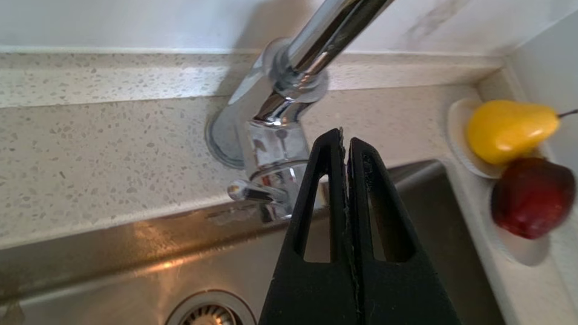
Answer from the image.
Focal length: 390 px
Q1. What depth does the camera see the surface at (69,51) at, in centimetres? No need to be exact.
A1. That's 25 centimetres.

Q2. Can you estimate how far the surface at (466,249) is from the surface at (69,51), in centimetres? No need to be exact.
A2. approx 44 centimetres

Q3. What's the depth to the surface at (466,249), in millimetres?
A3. It's about 453 millimetres away.

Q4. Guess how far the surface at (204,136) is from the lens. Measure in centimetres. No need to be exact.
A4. About 32 centimetres.

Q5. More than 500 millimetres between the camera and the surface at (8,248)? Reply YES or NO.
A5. NO

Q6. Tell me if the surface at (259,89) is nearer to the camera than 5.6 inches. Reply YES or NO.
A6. NO

